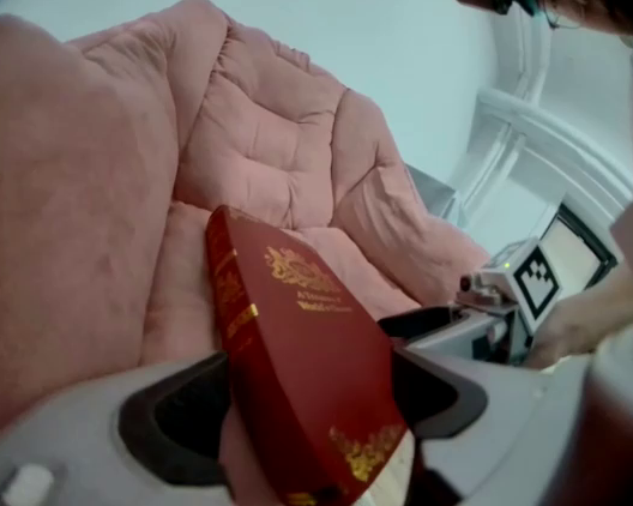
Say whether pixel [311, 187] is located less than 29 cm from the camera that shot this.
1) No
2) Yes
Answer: 1)
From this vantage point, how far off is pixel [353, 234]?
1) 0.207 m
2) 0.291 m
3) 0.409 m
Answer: 3)
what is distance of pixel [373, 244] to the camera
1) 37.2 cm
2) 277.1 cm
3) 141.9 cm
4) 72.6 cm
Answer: 1)
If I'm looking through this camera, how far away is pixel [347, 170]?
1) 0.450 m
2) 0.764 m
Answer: 1)
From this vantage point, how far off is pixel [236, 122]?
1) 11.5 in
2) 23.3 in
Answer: 1)
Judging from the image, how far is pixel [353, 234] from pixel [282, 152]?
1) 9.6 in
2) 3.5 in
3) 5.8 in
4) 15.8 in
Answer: 1)
